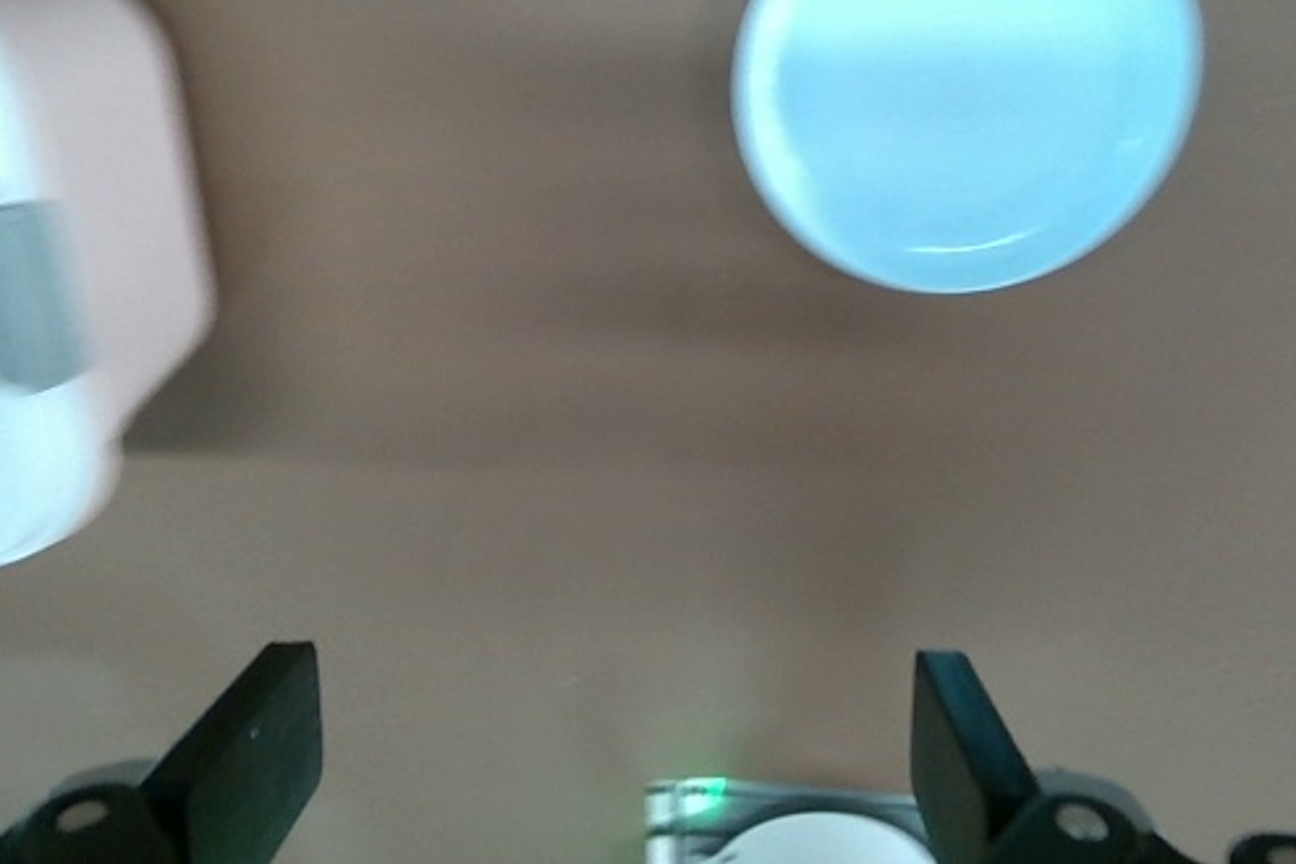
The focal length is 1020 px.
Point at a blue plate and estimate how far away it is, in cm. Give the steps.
Pixel: (967, 64)
Endpoints: (734, 70), (1200, 70)
Size in the image = 1200 - 734 = 466 px
Physical size ~ 19.2 cm
Depth = focal length * physical size / size in the image = 1020 * 19.2 / 466 = 42.0 cm
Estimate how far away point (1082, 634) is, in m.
0.554
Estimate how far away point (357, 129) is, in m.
0.469
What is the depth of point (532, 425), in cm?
52.6
